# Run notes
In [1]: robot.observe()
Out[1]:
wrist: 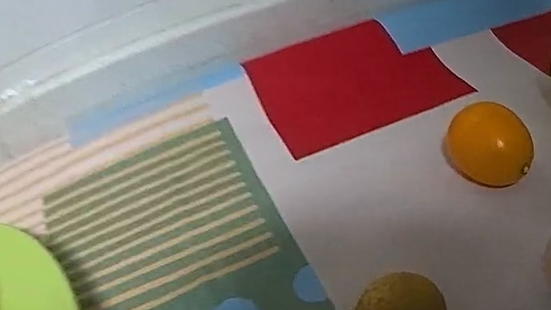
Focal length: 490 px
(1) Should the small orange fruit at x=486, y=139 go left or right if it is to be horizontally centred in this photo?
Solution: left
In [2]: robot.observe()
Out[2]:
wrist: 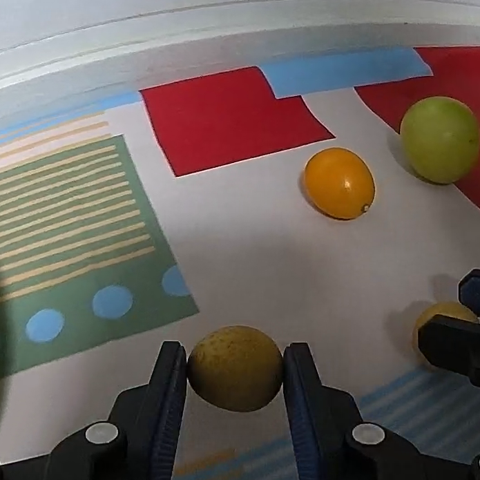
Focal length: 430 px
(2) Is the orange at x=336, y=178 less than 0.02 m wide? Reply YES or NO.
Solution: NO
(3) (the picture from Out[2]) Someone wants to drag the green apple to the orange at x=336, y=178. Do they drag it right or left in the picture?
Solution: left
